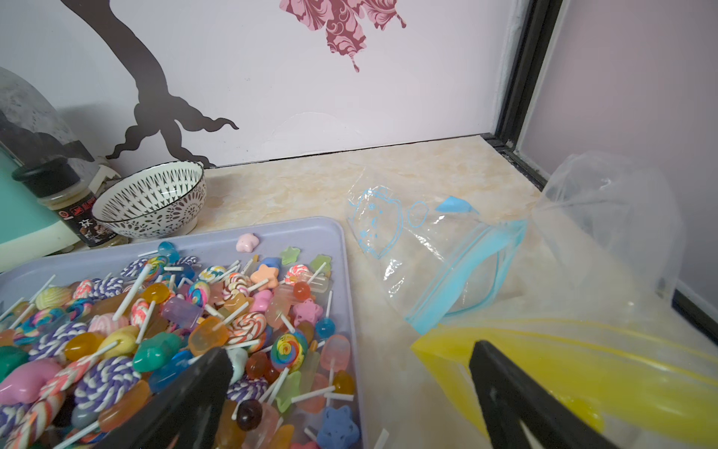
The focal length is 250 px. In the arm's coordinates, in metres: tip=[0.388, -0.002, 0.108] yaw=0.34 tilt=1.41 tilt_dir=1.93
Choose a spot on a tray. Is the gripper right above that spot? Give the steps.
Tray: at (315, 234)
Spot straight below the gripper: (367, 445)
Error right in the image ≈ -0.055 m
Error up in the image ≈ 0.187 m
Image right, in the arm's axes = (cos(yaw), sin(yaw)) = (cos(0.34), sin(0.34)) = (0.943, 0.333)
Image up, in the arm's axes = (-sin(yaw), cos(yaw)) = (-0.333, 0.943)
Move = error right × image right + error up × image up = -0.055 × (0.943, 0.333) + 0.187 × (-0.333, 0.943) = (-0.114, 0.158) m
Goal = tip + move = (0.388, -0.002) + (-0.114, 0.158) = (0.274, 0.156) m
Length of the move = √((-0.114)² + 0.158²) = 0.195 m
Lined up (within 0.02 m)? 0.195 ≥ 0.02, so no
